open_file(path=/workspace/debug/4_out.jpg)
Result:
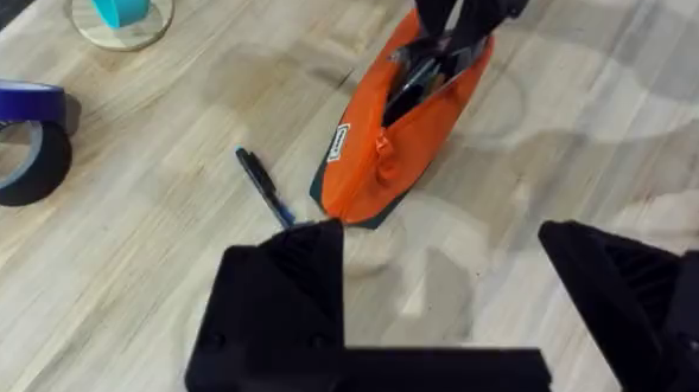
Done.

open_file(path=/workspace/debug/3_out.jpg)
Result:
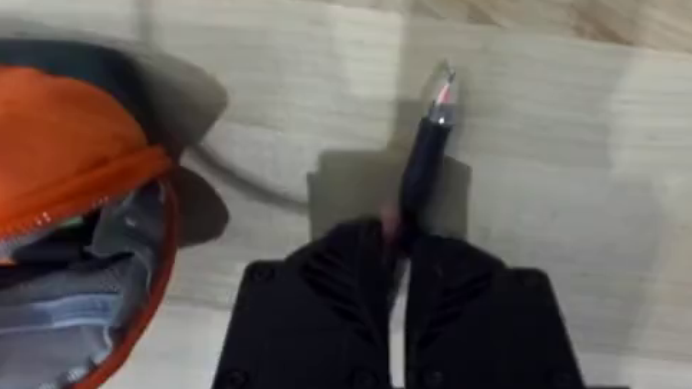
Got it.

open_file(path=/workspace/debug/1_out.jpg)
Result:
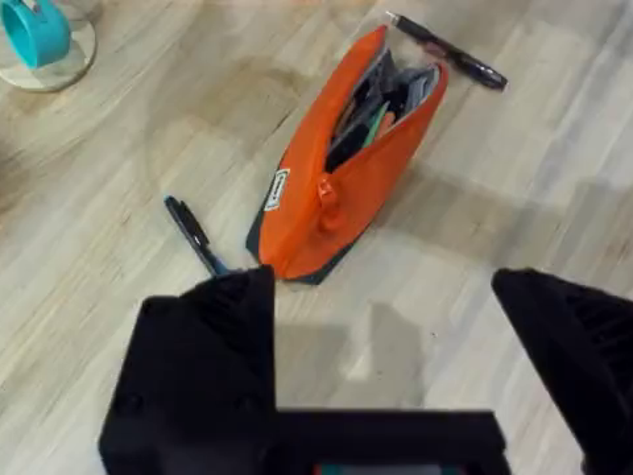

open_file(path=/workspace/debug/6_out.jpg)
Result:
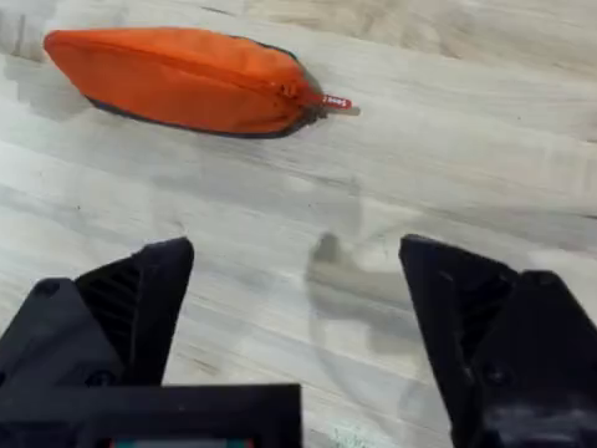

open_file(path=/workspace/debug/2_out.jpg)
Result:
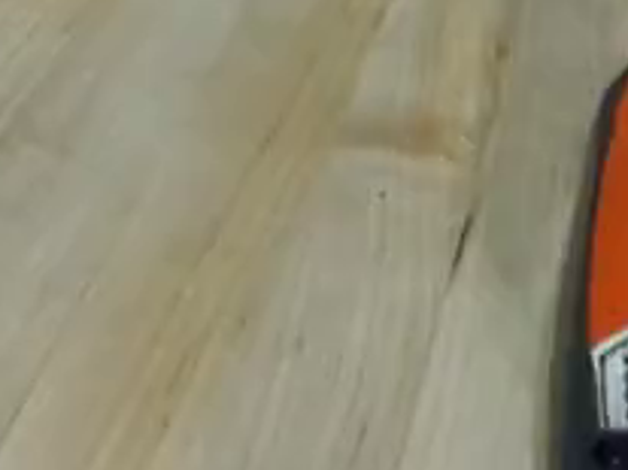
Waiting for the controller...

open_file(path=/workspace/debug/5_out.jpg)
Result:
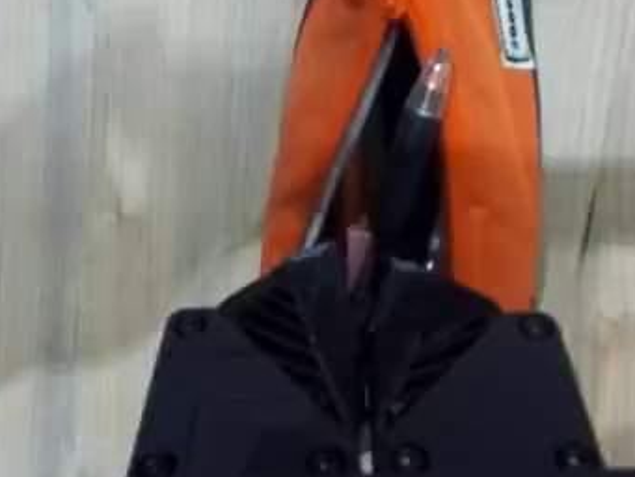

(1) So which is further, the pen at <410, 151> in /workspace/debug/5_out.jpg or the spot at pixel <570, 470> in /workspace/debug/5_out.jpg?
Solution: The pen at <410, 151> in /workspace/debug/5_out.jpg.
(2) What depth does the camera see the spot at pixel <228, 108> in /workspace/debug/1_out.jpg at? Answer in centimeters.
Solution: Roughly 46.3 centimeters.
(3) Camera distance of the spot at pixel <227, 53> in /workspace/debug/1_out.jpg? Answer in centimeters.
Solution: Roughly 48.0 centimeters.
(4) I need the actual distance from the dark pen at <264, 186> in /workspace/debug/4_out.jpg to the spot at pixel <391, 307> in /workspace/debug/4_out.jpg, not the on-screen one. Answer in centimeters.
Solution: Roughly 16.8 centimeters.
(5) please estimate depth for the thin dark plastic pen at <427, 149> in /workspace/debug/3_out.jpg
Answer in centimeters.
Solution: Roughly 18.1 centimeters.
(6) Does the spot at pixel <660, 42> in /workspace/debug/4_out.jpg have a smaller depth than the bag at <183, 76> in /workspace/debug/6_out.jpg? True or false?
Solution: False.
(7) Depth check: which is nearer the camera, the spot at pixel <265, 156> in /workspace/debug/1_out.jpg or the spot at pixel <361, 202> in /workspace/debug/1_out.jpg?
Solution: The spot at pixel <361, 202> in /workspace/debug/1_out.jpg.
